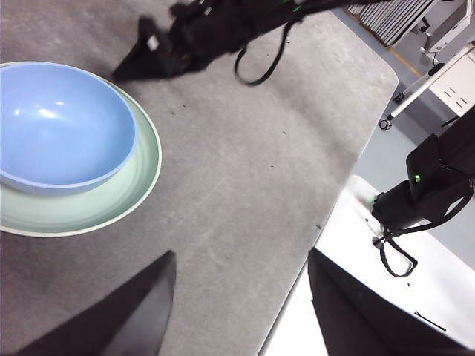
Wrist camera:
Sideways adjustment for the green plate at (27,214)? Left: 18.4 cm.
Sideways adjustment for the blue bowl at (68,126)? Left: 18.3 cm.
How far must the jaws travel forward to reach the level of the blue bowl at (68,126)? 24.5 cm.
So how far away from us is the green plate at (27,214) in this picture? 28.7 cm.
